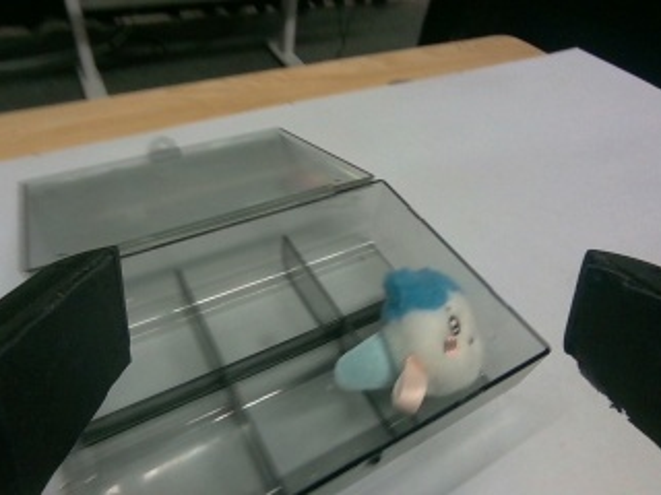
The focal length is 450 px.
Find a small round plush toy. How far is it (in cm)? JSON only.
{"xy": [420, 355], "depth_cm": 17.7}
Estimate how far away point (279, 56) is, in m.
1.859
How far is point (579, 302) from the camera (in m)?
0.081
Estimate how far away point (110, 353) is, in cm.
8.1
